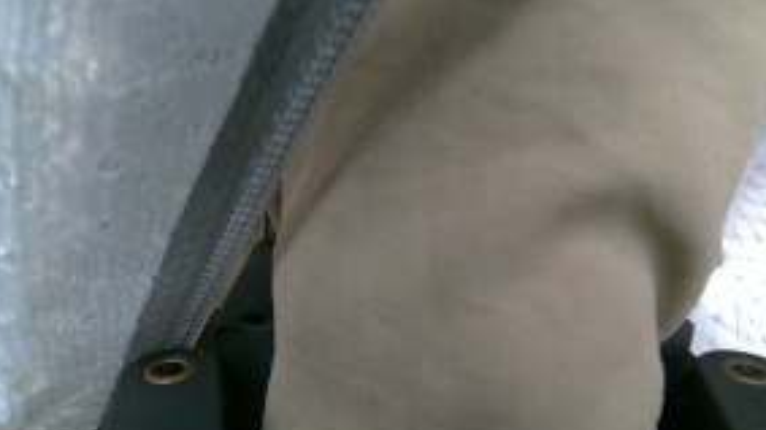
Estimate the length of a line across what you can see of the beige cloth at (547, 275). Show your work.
Real size ≈ 5.2 cm
Edges: (280, 250), (700, 290)
Size in the image = √((700 - 280)² + (290 - 250)²) = 422 px
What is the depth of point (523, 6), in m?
0.065
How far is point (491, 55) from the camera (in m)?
0.065
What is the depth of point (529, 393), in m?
0.062
